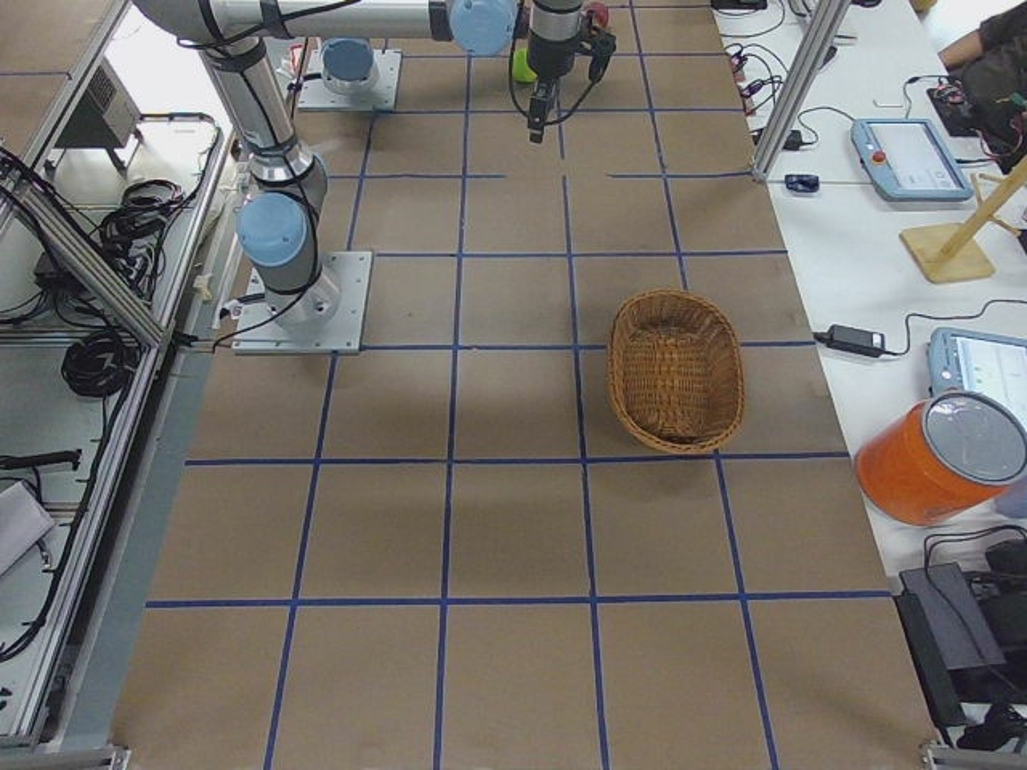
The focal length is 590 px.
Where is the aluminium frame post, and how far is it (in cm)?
(819, 39), 110.8 cm
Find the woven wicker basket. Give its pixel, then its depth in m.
(686, 344), 1.162 m
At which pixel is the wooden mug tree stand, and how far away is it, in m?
(947, 254), 1.366 m
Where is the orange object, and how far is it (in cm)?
(945, 456), 92.0 cm
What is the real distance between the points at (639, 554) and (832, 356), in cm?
64.0
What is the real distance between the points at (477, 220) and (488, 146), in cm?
24.7
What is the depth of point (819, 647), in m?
0.91
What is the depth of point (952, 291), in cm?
134.4
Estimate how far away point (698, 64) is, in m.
1.64
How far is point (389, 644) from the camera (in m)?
0.92
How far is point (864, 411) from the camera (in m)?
1.19
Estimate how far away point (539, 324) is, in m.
1.21
